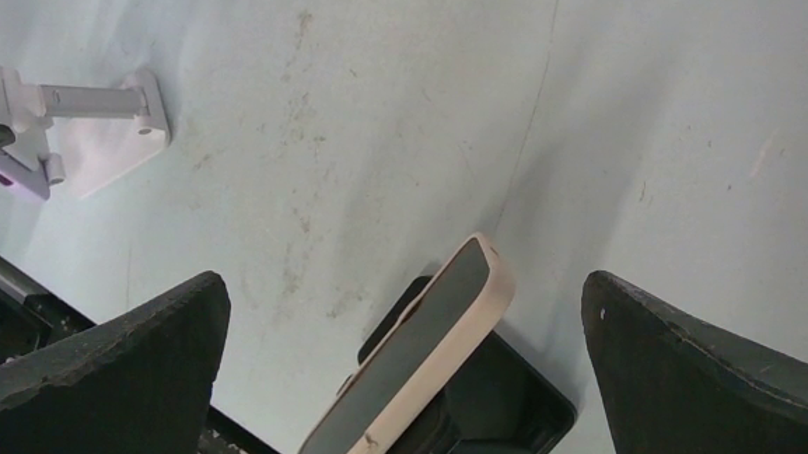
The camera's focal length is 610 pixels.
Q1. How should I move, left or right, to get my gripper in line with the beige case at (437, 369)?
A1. Right.

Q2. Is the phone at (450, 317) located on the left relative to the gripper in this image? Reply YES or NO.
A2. NO.

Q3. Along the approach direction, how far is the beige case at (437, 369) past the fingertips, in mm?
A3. That'd be 16 millimetres.

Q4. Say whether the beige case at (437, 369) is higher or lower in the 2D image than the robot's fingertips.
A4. In the 2D image, the beige case at (437, 369) appears lower than the robot's fingertips.

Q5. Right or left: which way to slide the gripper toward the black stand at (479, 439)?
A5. Right!

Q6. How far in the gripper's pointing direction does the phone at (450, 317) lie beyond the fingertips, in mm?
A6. Roughly 35 millimetres ahead of the tips.

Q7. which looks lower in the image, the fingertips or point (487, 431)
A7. In the image, point (487, 431) appears lower than the fingertips.

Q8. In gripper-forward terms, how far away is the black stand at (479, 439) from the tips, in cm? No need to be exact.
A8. Close to 1 centimetre.

